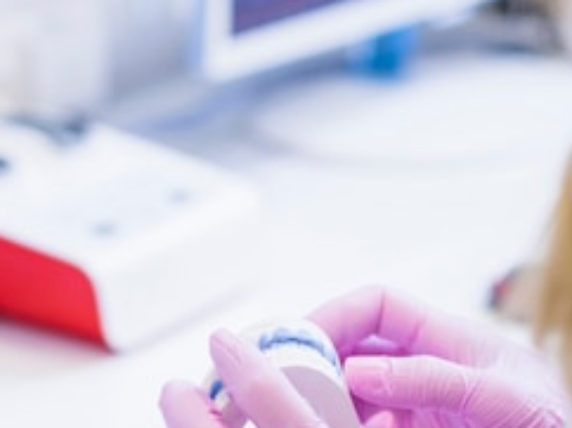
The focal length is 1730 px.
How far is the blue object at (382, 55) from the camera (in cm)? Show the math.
Edge pixels: (348, 59), (418, 40)
True span ≈ 7.9 cm
Span in the image = √((418 − 348)² + (59 − 40)²) = 73 px
Distance = focal length × true span / span in the image = 1730 × 7.9 / 73 = 187.2 cm
